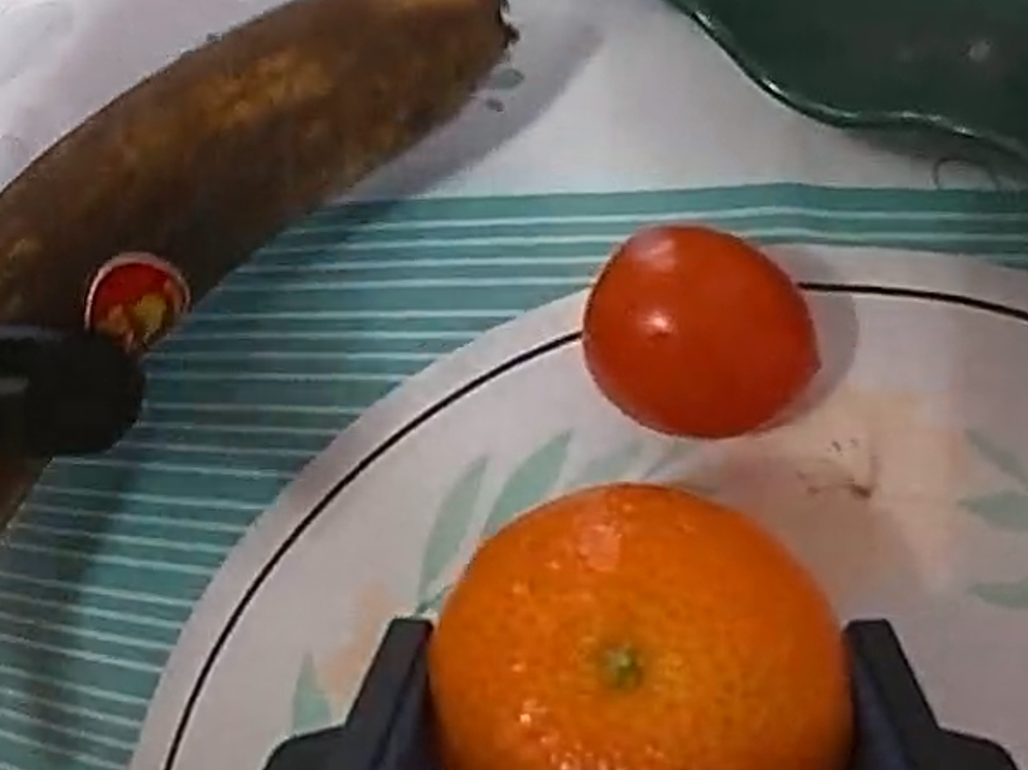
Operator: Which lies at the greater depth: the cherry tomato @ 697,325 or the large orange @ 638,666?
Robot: The cherry tomato
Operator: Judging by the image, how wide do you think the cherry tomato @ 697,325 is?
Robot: ~1.2 inches
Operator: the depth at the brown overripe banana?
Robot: ~5.7 inches
